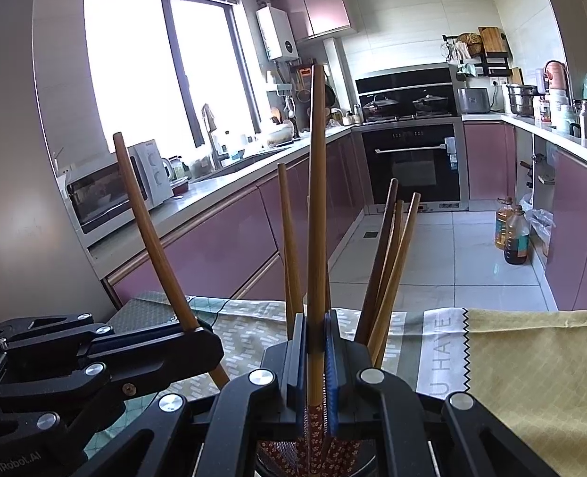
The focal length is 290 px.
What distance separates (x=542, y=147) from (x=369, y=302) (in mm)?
1652

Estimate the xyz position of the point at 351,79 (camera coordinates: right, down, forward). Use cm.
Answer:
(54.7, -157.7, 250.3)

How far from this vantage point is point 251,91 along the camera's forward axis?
7.261 feet

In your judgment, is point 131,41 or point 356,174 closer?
point 131,41

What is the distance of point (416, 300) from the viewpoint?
139.8 centimetres

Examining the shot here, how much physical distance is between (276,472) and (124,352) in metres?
0.106

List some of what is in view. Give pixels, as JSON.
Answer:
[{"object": "yellow cloth", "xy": [570, 372]}]

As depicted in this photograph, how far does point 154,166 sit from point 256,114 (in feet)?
5.125

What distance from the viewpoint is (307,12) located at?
82.93 inches

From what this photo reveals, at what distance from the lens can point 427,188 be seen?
2.208 metres

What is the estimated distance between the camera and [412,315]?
314mm

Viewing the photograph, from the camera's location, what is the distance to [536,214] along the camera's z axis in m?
1.173

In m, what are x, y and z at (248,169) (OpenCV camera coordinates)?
(-0.200, -0.308, 1.252)

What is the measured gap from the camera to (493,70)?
6.006 ft

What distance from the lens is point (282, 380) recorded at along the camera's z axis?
3.06 inches

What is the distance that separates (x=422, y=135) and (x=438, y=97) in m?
0.404

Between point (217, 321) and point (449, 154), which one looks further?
point (449, 154)

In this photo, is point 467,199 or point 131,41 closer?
point 131,41
